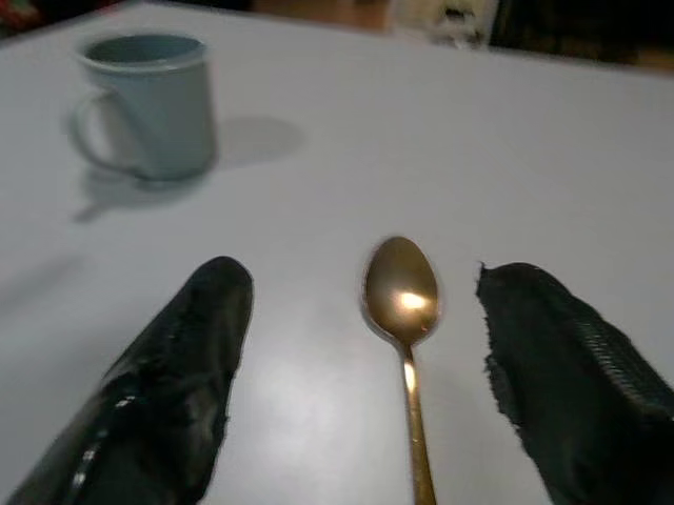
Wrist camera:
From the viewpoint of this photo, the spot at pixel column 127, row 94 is 10.5 inches away.
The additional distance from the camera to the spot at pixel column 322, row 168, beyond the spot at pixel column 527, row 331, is 10.1 inches.
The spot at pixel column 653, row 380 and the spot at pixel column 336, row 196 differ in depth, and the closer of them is the spot at pixel column 653, row 380.
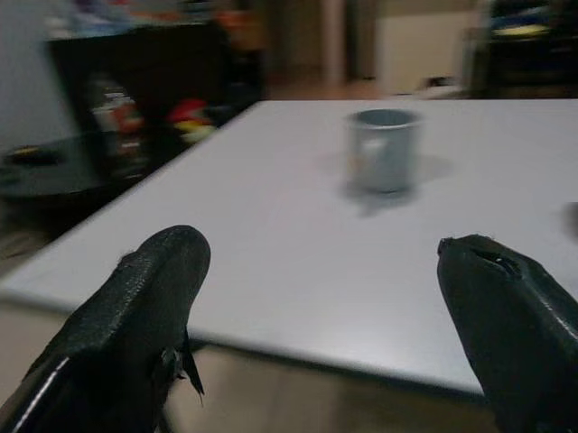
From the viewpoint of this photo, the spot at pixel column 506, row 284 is 2.8 inches away.
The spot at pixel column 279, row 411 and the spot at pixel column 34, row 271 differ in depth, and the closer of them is the spot at pixel column 34, row 271.
